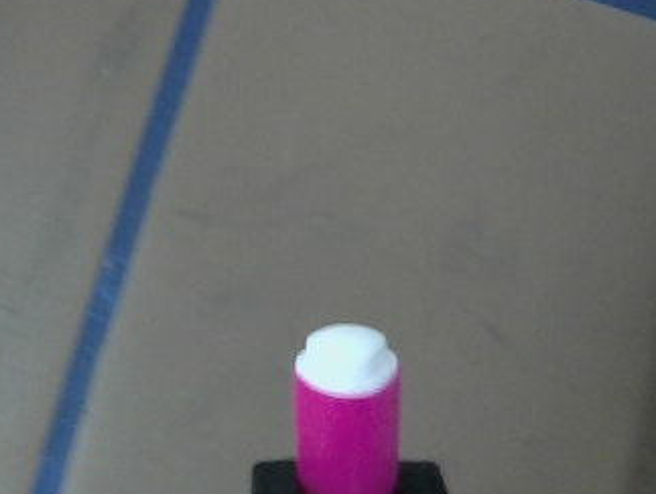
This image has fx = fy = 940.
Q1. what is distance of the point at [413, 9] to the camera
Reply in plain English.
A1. The range from the camera to the point at [413, 9] is 324 millimeters.

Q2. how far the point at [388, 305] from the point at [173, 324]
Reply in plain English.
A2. The real-world distance between the point at [388, 305] and the point at [173, 324] is approximately 74 millimeters.

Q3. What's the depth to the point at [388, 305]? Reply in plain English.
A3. From the lens, the point at [388, 305] is about 325 millimeters away.

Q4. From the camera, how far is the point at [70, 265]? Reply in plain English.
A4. Along the camera's viewing axis, the point at [70, 265] is 323 millimeters out.

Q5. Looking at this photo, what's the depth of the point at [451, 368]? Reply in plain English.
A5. Judging by eye, the point at [451, 368] is 326 millimeters from the camera.

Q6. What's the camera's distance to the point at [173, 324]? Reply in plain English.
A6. Judging by eye, the point at [173, 324] is 324 millimeters from the camera.

